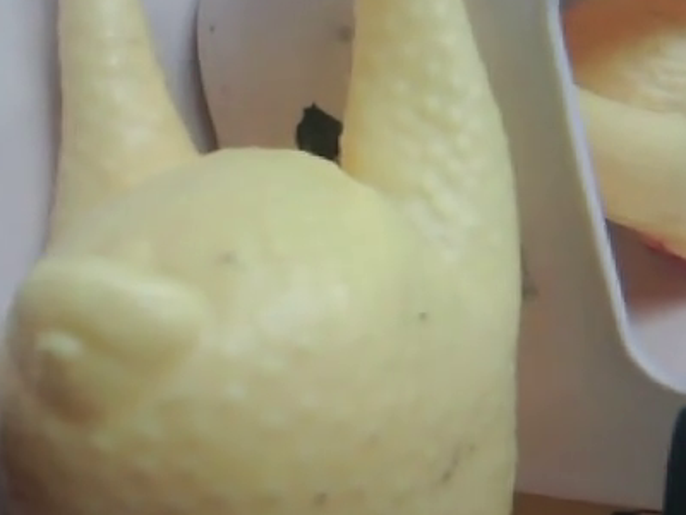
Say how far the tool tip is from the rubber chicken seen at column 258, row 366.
2.4 centimetres
